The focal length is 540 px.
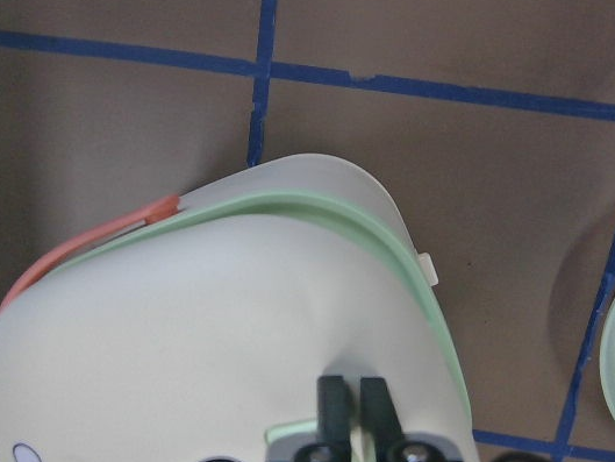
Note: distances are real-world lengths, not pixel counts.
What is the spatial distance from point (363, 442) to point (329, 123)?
242 mm

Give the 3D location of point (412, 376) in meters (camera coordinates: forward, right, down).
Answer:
(0.177, 0.034, 0.048)

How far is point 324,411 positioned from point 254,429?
61 millimetres

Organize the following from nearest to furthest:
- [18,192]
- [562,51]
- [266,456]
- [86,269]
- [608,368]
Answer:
[266,456] → [86,269] → [562,51] → [608,368] → [18,192]

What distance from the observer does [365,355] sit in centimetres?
16.9

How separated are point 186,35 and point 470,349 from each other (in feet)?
0.964

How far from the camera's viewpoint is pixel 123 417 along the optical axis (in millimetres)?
197

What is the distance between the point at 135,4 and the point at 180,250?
0.230 m

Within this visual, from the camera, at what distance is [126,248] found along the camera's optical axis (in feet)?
0.666

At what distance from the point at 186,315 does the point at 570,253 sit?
288 mm

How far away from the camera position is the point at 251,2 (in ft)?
1.106

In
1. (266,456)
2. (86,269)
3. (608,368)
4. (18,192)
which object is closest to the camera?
(266,456)

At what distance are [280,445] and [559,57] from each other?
0.306 metres

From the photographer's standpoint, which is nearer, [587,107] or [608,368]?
[587,107]

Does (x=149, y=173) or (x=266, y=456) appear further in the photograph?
(x=149, y=173)

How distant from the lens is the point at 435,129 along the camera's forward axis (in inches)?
13.80

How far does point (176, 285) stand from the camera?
7.07 inches

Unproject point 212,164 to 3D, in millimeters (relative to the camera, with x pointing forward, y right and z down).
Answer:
(371, -66, -46)

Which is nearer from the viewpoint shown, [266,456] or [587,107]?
[266,456]

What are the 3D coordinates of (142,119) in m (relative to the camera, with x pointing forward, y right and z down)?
(0.366, -0.113, -0.076)

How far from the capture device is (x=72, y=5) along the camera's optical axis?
348mm

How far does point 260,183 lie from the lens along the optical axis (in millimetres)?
230

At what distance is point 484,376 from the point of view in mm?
396
